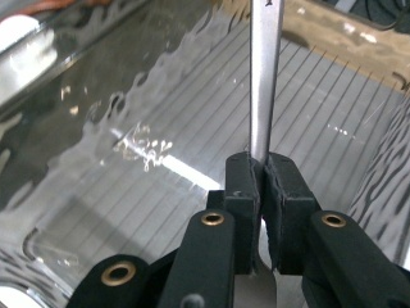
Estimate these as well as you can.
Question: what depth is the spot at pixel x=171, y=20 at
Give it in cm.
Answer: ~17.3 centimeters

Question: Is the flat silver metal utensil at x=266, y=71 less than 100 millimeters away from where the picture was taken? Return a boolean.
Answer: true

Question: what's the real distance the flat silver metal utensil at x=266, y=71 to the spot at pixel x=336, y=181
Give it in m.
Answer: ~0.121 meters

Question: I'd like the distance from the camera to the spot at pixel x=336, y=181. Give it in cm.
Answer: ~17.5 centimeters

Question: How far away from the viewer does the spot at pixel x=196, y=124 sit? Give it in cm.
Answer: ~19.6 centimeters

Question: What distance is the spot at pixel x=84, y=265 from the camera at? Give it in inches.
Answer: ~6.3 inches

